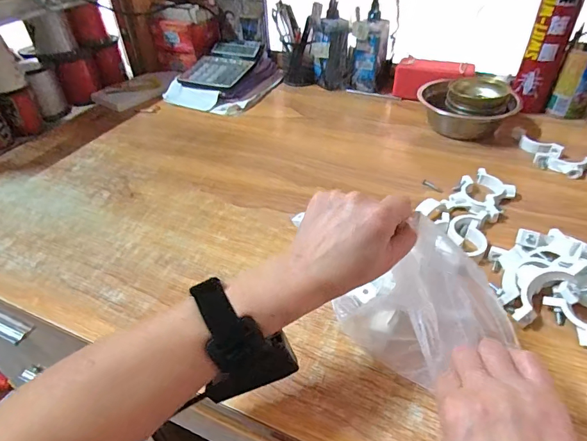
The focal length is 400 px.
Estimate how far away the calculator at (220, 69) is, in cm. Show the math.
Opposite edges: (178, 80), (262, 46)
Physical size: about 20.4 cm
Apparent size = sqrt((262 - 178)^2 + (80 - 46)^2) = 91 px
Distance = focal length * physical size / apparent size = 400 * 20.4 / 91 = 89.7 cm
